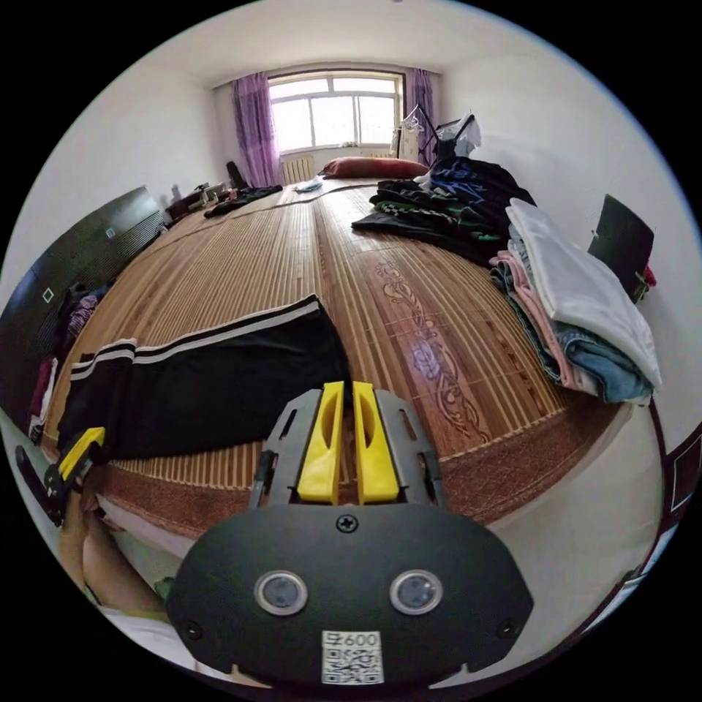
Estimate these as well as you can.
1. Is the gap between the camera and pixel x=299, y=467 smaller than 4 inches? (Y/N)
Y
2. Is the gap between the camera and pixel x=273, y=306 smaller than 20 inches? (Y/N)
Y
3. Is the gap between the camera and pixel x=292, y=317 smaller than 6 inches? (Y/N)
N
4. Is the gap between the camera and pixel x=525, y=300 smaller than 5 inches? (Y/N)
N
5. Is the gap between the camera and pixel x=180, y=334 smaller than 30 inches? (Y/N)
Y
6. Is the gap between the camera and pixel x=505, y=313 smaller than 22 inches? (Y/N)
Y
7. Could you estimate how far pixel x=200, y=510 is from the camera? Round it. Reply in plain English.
Close to 6 inches.
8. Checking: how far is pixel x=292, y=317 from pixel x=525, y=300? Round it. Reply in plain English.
Around 15 inches.
